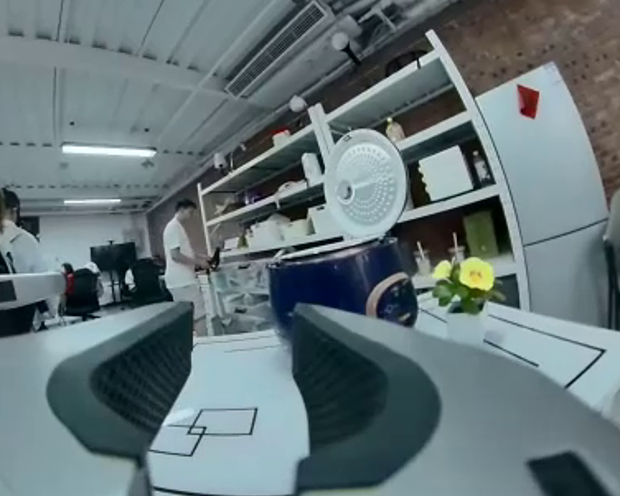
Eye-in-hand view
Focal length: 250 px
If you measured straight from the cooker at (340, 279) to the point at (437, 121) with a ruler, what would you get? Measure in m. Around 2.01 metres, point to point.
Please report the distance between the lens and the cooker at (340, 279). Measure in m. I'd say 0.42 metres.
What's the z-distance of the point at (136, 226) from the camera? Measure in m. It's roughly 5.23 metres from the lens.
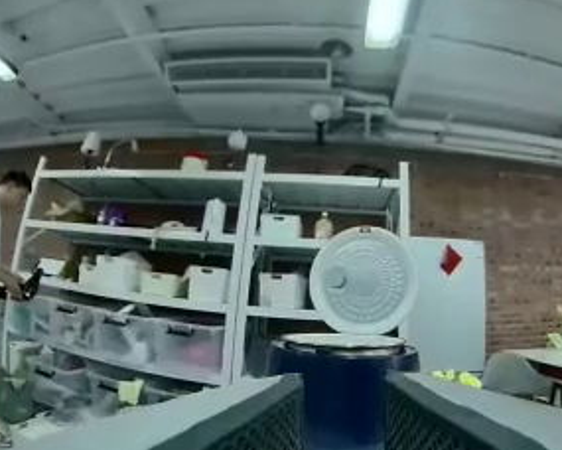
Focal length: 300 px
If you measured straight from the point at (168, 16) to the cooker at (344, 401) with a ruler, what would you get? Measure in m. Around 2.47 metres, point to point.
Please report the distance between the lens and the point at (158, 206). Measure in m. I'd say 2.64 metres.
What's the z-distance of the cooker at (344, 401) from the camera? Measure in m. It's roughly 0.38 metres from the lens.
